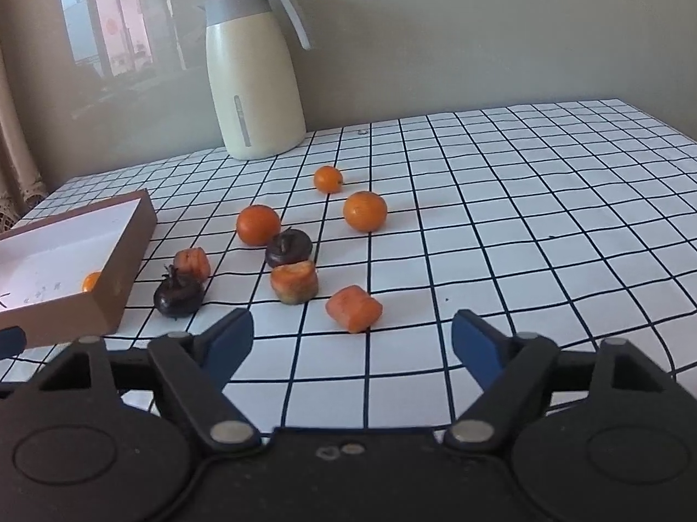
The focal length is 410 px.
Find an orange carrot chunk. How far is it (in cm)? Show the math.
Location: (352, 307)
Endpoints: (335, 293), (372, 324)
Size in the image = sqrt((372 - 335)^2 + (324 - 293)^2) = 48 px
True size: about 3.1 cm
Distance = focal length * true size / size in the image = 410 * 3.1 / 48 = 26.5 cm
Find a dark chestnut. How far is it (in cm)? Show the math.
Location: (292, 245)
Endpoints: (265, 250), (311, 242)
Size in the image = sqrt((311 - 265)^2 + (250 - 242)^2) = 47 px
True size: about 4.0 cm
Distance = focal length * true size / size in the image = 410 * 4.0 / 47 = 34.9 cm
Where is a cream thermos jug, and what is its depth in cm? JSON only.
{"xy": [255, 92], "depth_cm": 55.3}
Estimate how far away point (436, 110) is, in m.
0.672
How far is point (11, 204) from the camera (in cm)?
66.7
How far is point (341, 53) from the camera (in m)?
0.635
